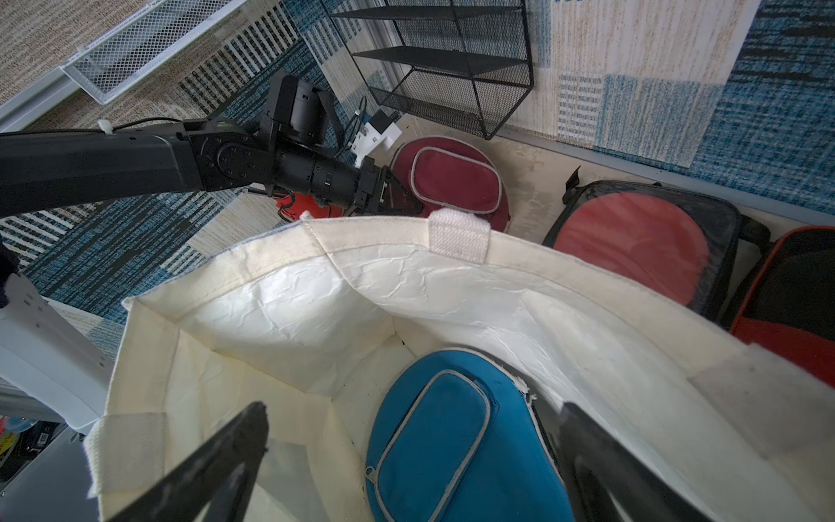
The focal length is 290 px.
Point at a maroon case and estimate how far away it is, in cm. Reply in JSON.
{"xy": [455, 181], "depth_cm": 48.6}
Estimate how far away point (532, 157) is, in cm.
54.3
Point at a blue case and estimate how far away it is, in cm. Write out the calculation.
Location: (451, 433)
Opposite edges: (370, 436), (543, 436)
Apparent size = 543 - 370 = 173 px
Actual size ~ 19.3 cm
Depth = focal length * actual size / apparent size = 290 * 19.3 / 173 = 32.4 cm
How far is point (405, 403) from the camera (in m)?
0.35
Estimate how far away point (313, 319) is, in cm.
27.7
